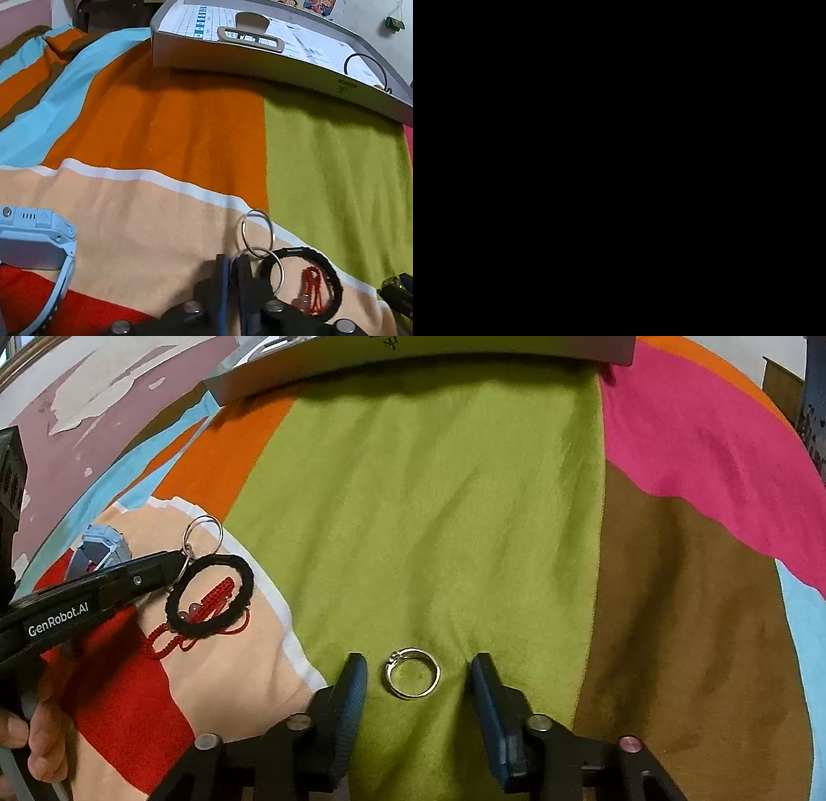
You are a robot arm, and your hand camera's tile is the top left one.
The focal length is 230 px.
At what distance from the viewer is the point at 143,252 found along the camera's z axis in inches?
4.25

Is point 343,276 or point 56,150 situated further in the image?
point 56,150

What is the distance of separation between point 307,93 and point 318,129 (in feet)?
0.142

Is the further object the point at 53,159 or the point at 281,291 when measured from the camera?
the point at 53,159

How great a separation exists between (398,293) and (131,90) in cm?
27.6

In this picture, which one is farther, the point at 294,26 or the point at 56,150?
the point at 294,26

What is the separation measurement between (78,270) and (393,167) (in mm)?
308

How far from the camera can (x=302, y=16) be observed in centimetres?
32.8

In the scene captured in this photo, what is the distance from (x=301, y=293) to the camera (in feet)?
0.358

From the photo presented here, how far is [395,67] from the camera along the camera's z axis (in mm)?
1582

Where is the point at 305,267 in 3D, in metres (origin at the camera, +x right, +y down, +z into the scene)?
(0.060, 0.060, 0.122)

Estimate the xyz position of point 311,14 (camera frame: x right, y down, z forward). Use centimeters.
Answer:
(17.8, -29.6, 32.4)

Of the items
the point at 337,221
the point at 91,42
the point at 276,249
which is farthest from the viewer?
the point at 91,42

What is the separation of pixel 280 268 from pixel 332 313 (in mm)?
44

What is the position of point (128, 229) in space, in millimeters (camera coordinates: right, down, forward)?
(-43, 32, 116)

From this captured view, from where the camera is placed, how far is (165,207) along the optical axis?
0.126 m

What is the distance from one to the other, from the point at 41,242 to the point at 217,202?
0.321 ft

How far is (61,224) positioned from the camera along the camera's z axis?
0.305ft

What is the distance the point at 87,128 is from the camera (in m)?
0.163

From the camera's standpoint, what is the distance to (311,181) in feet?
0.541

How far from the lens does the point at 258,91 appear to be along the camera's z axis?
0.199 m

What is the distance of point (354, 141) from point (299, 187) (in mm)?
106

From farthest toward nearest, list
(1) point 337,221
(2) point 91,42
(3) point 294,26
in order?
(2) point 91,42 → (3) point 294,26 → (1) point 337,221
